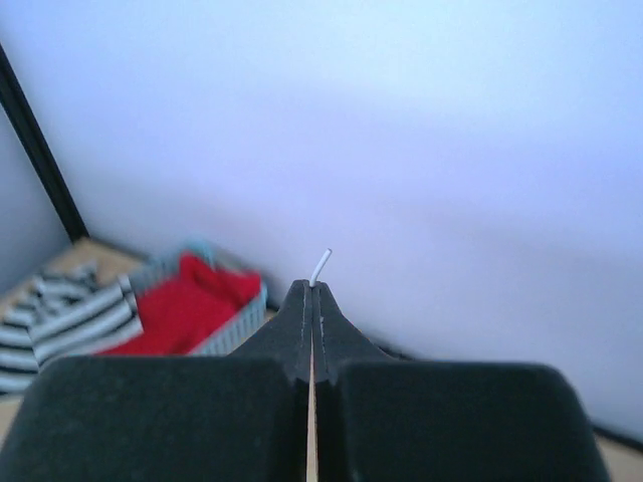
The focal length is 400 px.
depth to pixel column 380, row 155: 48.0 centimetres.
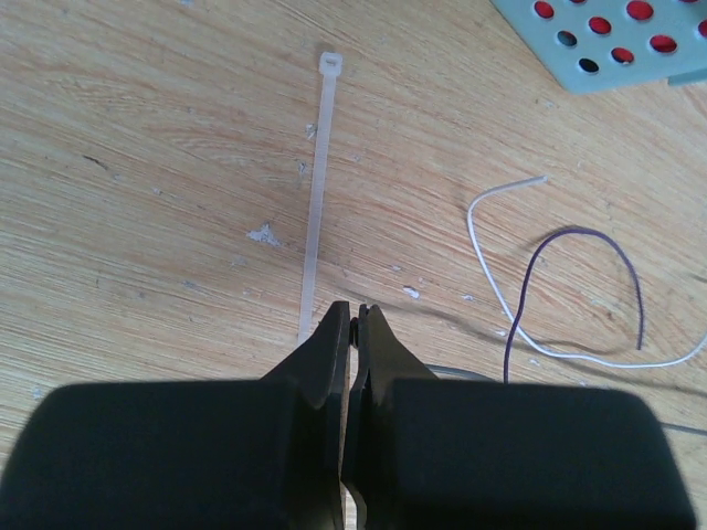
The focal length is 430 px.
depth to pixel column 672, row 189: 22.4 centimetres.
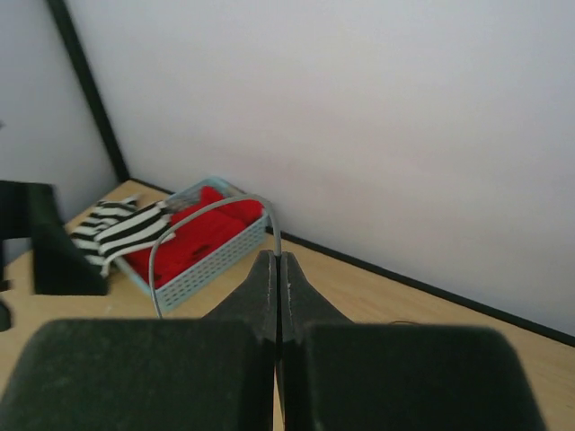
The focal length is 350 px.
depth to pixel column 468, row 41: 44.2 centimetres.
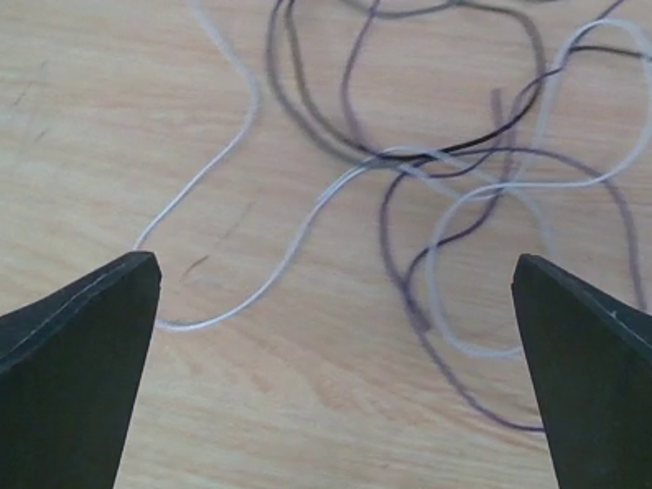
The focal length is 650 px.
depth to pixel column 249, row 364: 28.5 centimetres.
